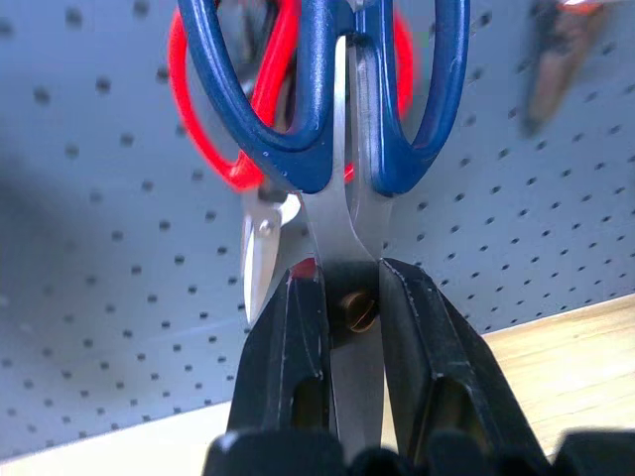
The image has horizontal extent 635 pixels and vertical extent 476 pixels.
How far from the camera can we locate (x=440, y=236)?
250mm

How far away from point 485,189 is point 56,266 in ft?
0.802

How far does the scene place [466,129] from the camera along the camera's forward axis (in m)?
0.205

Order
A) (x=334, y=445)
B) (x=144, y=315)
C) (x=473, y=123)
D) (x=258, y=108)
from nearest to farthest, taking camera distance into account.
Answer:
1. (x=334, y=445)
2. (x=258, y=108)
3. (x=473, y=123)
4. (x=144, y=315)

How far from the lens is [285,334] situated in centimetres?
6.9

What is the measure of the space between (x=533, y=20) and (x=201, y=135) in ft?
0.519

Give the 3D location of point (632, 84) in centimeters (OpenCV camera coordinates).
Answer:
(17.2, -8.6, 21.0)

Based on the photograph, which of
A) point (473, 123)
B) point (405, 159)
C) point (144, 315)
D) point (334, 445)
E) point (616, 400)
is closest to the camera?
point (334, 445)

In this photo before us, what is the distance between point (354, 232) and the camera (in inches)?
3.83

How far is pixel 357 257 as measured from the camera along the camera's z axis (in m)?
0.098

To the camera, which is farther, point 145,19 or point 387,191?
point 145,19

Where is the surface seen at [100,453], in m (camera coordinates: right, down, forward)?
(-0.164, 0.160, 0.294)

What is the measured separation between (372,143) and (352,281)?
0.111ft

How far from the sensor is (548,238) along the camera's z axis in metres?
0.276

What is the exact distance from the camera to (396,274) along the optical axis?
8.9 cm

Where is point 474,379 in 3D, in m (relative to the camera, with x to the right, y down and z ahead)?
(0.026, 0.023, 0.064)

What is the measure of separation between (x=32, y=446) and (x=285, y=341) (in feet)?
1.163

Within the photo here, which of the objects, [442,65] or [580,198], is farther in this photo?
[580,198]

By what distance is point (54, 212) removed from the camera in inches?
7.29

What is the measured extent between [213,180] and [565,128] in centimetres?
19.6

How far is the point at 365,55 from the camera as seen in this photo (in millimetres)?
92

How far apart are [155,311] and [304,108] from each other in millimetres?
195

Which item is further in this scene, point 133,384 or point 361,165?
point 133,384
